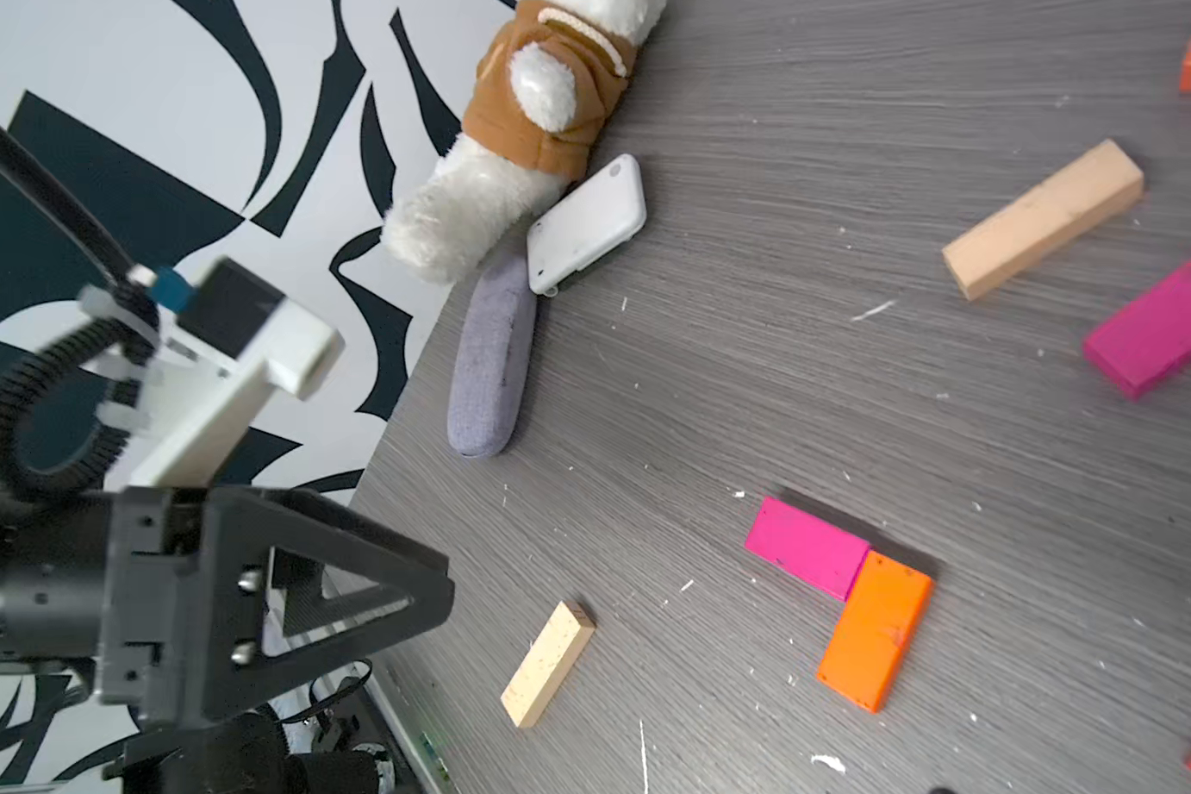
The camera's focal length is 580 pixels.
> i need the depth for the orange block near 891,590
10.0 inches
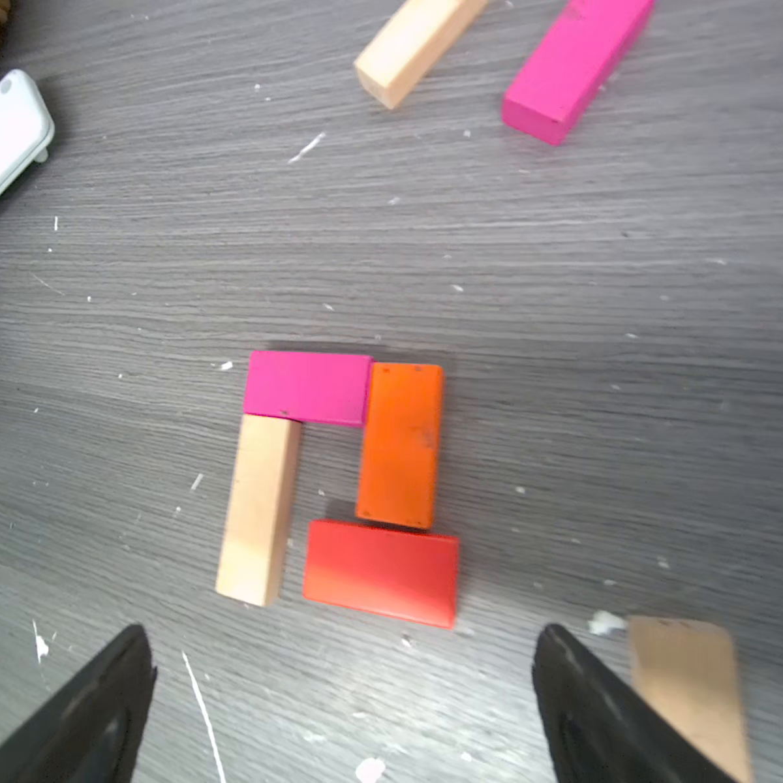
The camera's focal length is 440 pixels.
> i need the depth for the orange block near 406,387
6.9 inches
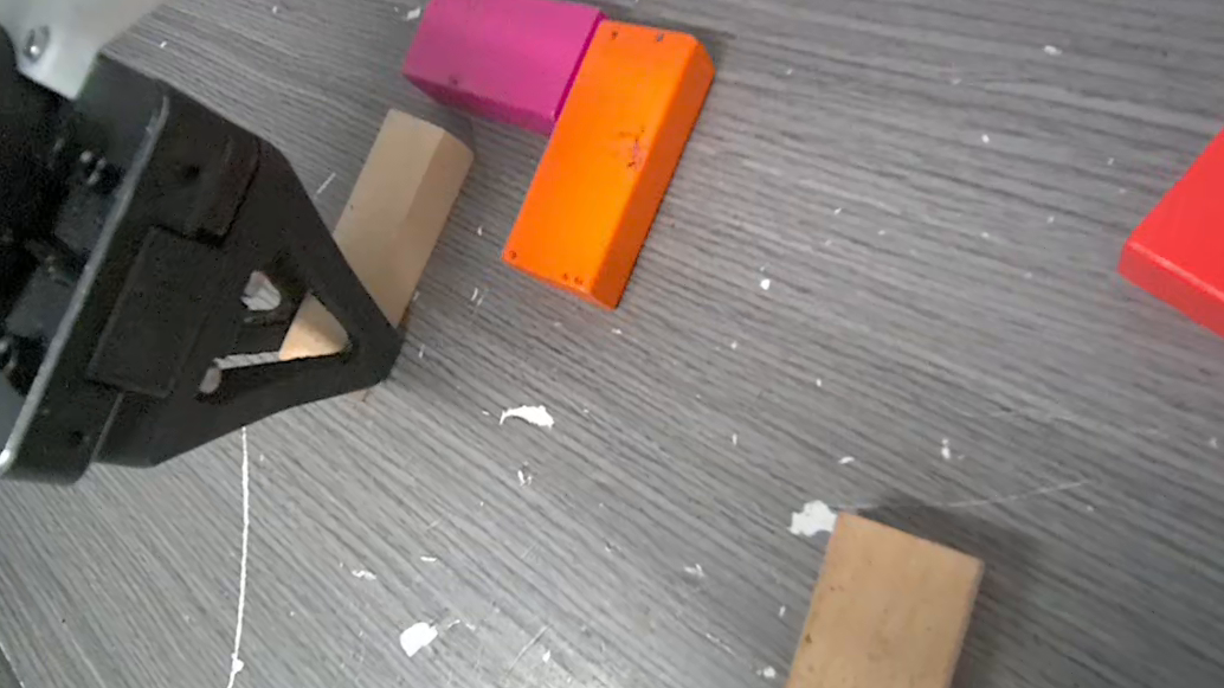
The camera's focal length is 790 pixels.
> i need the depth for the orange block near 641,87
7.2 inches
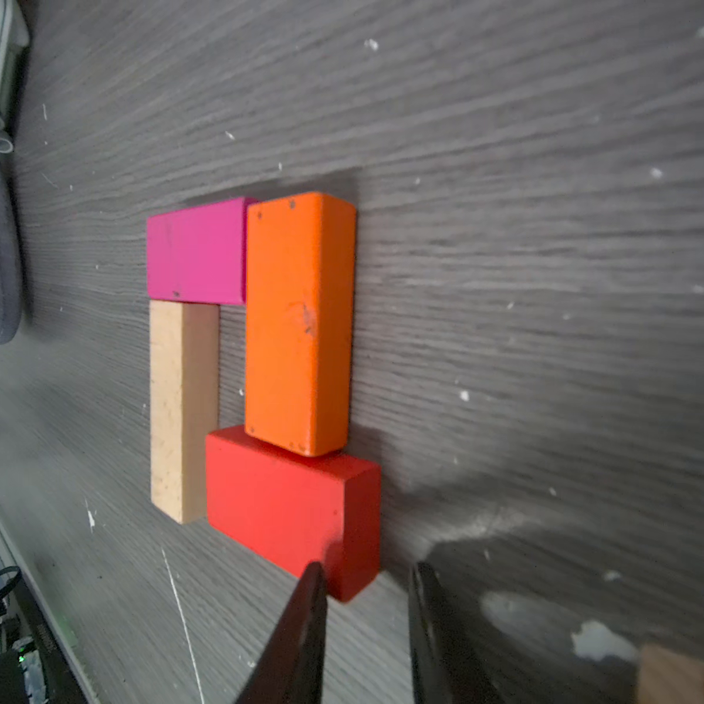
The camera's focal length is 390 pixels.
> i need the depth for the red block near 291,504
4.1 inches
